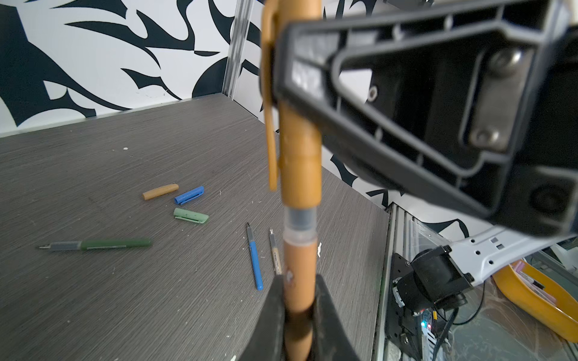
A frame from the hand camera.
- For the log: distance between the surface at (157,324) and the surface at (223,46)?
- Around 73 centimeters, point to point.
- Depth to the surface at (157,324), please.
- Looks like 26 centimeters.
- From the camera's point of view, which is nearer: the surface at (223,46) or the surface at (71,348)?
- Looks like the surface at (71,348).
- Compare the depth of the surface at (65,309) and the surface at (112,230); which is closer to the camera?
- Looks like the surface at (65,309).
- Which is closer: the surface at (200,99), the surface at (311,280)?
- The surface at (311,280) is closer to the camera.
